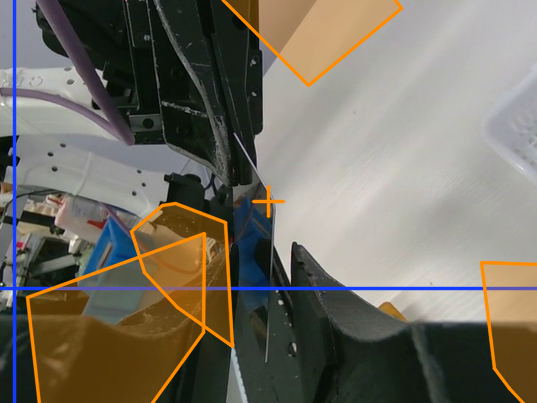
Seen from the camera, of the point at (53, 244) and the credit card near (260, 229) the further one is the point at (53, 244).
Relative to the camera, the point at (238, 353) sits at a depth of 50 cm.
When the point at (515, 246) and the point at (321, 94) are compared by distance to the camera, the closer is the point at (515, 246).
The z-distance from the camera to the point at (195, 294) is 9 cm.
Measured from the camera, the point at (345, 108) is 50 cm away.
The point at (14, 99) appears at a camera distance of 32 cm.
